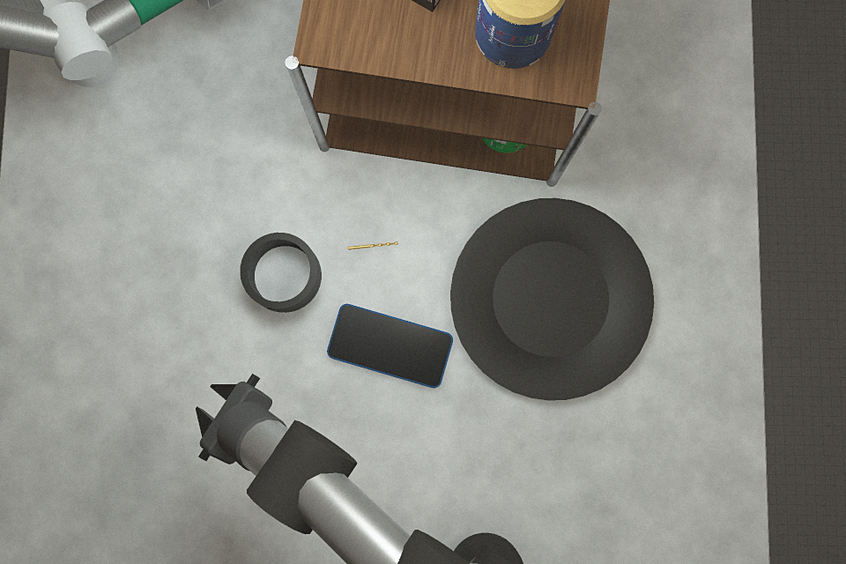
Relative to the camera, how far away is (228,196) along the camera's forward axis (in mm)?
1144

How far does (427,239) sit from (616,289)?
0.24 m

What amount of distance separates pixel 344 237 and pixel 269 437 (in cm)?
37.6

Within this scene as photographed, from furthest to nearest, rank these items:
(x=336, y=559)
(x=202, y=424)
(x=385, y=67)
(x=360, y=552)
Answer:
(x=336, y=559)
(x=202, y=424)
(x=385, y=67)
(x=360, y=552)

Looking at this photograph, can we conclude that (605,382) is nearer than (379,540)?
No

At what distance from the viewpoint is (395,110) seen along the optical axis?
1.00 meters

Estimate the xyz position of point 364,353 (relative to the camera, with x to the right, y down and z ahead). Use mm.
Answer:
(-72, 89, 1110)

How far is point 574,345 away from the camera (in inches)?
43.91

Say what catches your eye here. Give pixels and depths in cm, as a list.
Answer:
- plate [552,299]: 112.3 cm

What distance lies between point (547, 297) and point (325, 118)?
36.5cm

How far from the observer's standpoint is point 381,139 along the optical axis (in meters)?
1.15

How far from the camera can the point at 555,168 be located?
107.1 centimetres

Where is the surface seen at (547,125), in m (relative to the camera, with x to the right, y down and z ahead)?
(0.139, -0.175, 1.003)

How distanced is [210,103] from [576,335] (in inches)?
21.83

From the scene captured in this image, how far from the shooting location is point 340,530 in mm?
739

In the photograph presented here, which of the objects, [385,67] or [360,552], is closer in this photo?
[360,552]

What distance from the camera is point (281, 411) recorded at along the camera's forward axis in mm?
1109

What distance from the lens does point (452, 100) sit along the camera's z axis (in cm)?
100.7
